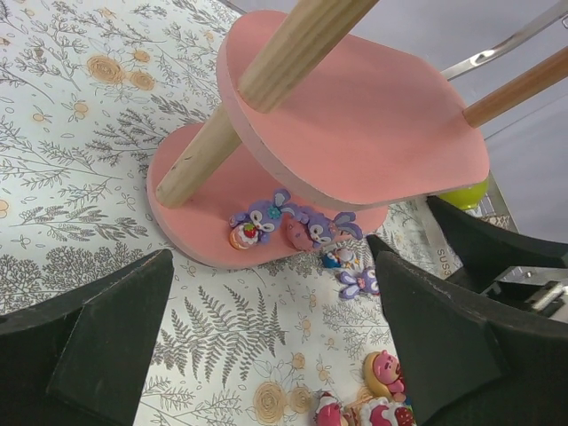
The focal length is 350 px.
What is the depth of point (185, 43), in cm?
48.8
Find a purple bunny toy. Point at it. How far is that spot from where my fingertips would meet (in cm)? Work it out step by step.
Where the fingertips would meet: pixel (273, 258), depth ≈ 14.9 cm
Purple bunny toy: pixel (322, 228), depth ≈ 38.4 cm
Ahead = object depth - fingertip depth = 38.4 - 14.9 = 23.5 cm
Right of the fingertips ≈ 5.2 cm
Down from the fingertips ≈ -0.4 cm
Total distance = sqrt(ahead^2 + right^2 + down^2) = sqrt(23.5^2 + 5.2^2 + (-0.4)^2) = 24.1 cm
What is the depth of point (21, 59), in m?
0.346
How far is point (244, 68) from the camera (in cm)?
22.8
